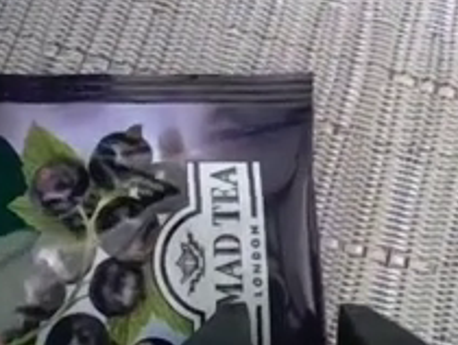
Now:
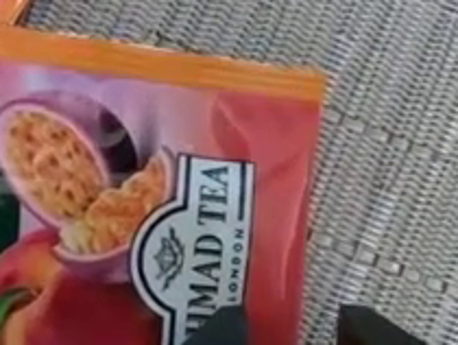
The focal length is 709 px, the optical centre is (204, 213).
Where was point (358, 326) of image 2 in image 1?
on the gripper
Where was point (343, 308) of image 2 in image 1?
on the gripper
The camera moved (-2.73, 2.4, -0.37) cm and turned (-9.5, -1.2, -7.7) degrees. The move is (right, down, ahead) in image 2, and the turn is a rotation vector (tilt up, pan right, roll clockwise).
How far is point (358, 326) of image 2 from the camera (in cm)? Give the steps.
Match in image 1: it moves with the camera, so can't triangulate
Depth by eye ≈ 9.5 cm
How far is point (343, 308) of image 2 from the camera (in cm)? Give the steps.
Match in image 1: it moves with the camera, so can't triangulate
Depth by eye ≈ 10.4 cm
